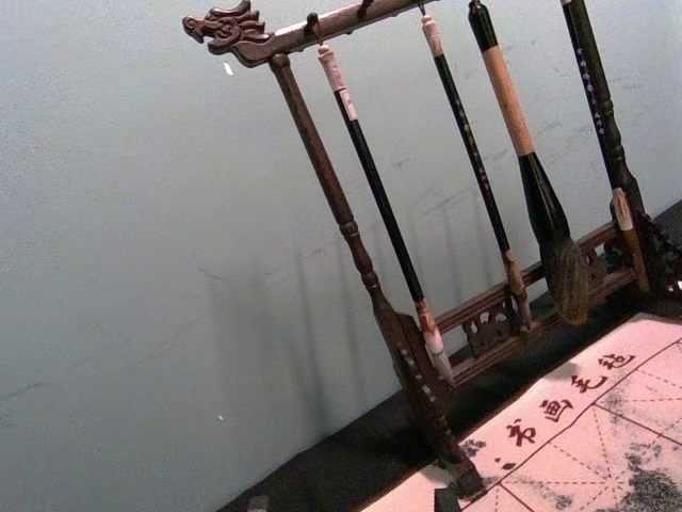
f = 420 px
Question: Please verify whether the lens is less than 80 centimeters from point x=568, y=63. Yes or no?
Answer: yes

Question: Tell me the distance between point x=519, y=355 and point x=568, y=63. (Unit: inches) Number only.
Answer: 11.9

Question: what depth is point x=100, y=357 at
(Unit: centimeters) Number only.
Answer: 33.5

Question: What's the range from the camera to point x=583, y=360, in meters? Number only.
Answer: 0.257

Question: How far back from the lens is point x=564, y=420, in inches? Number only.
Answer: 9.0

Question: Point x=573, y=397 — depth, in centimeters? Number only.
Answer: 23.8

